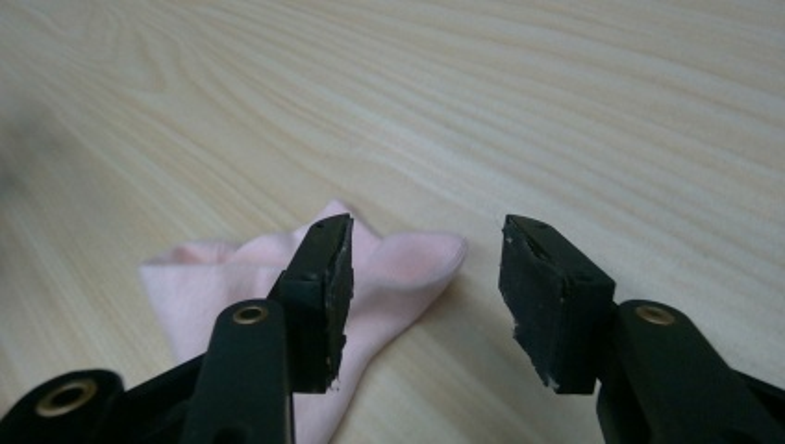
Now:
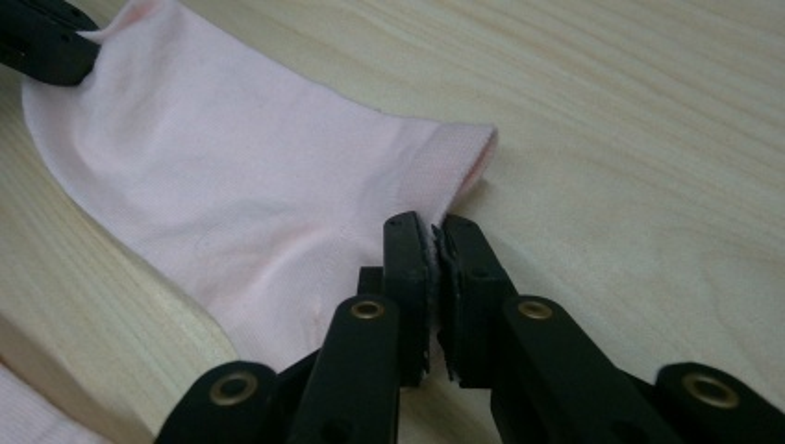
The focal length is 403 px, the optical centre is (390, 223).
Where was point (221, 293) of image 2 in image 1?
out of view
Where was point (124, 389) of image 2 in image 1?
out of view
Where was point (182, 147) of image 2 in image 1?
hidden
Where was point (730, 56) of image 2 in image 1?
[781, 212]
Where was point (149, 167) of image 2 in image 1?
hidden
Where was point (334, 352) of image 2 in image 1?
on the gripper
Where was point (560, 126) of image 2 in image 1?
hidden
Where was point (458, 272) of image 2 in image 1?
on the gripper
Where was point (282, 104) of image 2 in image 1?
hidden
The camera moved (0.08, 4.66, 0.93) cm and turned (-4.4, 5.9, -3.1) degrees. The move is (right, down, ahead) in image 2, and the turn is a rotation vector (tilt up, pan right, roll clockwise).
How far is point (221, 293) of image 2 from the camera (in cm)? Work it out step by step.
Match in image 1: out of view, so can't triangulate
Depth by eye ~ 10.1 cm
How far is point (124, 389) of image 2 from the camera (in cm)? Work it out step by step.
Match in image 1: out of view, so can't triangulate
Depth by eye ~ 11.4 cm
